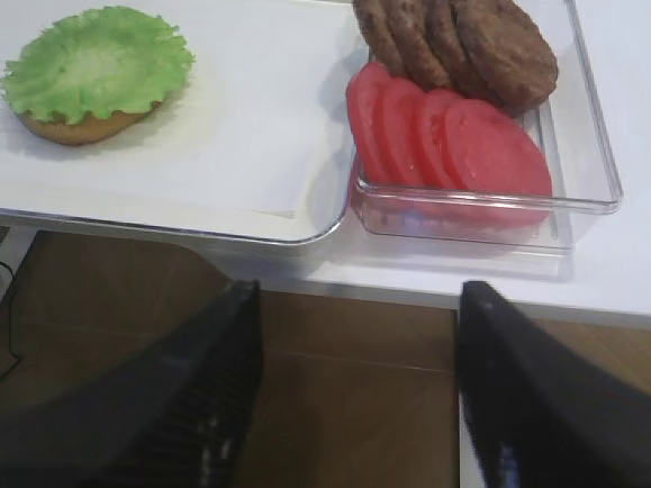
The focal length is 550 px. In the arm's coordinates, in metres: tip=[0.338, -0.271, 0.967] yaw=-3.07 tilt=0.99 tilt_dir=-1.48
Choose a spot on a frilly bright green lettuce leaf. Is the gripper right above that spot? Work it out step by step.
Frilly bright green lettuce leaf: pixel (106, 61)
Spot straight below the gripper: (369, 459)
Offset right in the image ≈ -0.170 m
Offset up in the image ≈ 0.236 m
Image right, in the arm's axes = (cos(yaw), sin(yaw)) = (cos(-3.07), sin(-3.07)) = (-0.997, -0.072)
Image up, in the arm's axes = (-sin(yaw), cos(yaw)) = (0.072, -0.997)
Move = offset right × image right + offset up × image up = -0.170 × (-0.997, -0.072) + 0.236 × (0.072, -0.997) = (0.186, -0.223) m
Goal = tip + move = (0.338, -0.271) + (0.186, -0.223) = (0.524, -0.494) m
Distance to move = √(0.186² + (-0.223)²) = 0.290 m
Lined up (within 0.02 m)? 0.290 ≥ 0.02, so no
